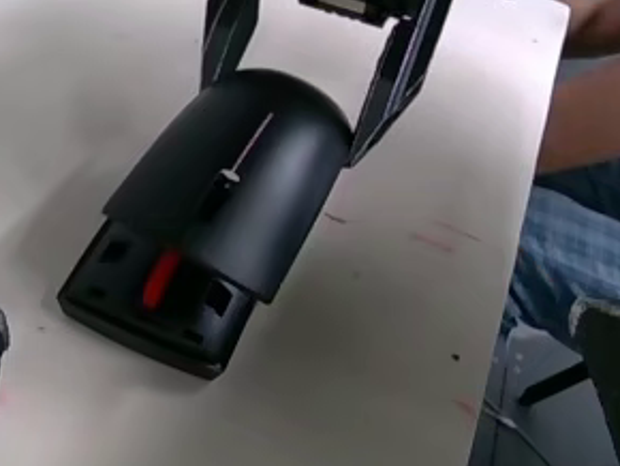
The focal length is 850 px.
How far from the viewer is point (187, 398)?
24.3 centimetres

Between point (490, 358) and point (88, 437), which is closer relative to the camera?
point (88, 437)

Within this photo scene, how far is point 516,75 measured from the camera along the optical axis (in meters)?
0.58

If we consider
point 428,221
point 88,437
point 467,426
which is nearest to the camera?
point 88,437

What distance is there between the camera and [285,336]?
0.28m

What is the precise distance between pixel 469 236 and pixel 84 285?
7.38 inches

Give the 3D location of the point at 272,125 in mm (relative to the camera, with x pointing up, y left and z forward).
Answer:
(34, 12, 272)

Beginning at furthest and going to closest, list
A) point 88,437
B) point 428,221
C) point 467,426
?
point 428,221, point 467,426, point 88,437

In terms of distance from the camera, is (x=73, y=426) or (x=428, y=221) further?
(x=428, y=221)

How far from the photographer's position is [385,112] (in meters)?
0.29

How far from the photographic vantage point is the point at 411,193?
390mm

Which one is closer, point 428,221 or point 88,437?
point 88,437

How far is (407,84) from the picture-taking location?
292 mm

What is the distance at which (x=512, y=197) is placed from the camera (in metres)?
0.42

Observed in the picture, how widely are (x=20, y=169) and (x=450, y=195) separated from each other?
0.643 ft

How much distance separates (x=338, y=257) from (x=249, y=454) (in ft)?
0.37

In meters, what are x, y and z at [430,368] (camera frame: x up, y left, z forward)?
(-0.047, -0.041, 0.294)

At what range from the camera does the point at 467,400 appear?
0.29m

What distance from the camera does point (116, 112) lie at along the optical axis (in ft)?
1.19

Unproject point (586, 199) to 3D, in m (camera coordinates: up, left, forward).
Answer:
(0.040, -0.338, 1.082)

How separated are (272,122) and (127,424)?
106 millimetres

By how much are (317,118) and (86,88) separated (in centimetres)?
13.8

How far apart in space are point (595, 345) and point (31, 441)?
0.15 metres
